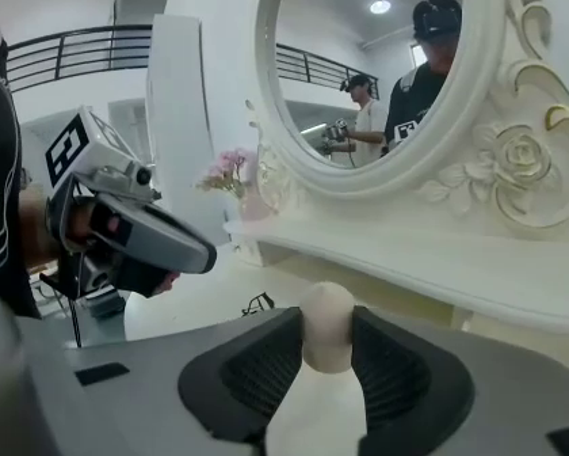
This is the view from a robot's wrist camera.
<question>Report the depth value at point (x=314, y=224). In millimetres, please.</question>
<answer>416 millimetres</answer>
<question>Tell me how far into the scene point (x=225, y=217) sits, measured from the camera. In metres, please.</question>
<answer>1.092 metres</answer>
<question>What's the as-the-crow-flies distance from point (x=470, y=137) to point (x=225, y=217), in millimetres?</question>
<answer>1068 millimetres</answer>
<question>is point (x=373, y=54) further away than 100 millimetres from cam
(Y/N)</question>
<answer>Y</answer>
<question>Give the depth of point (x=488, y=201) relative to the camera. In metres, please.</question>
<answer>0.166 metres</answer>
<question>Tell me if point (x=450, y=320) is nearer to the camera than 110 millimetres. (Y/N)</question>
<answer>N</answer>
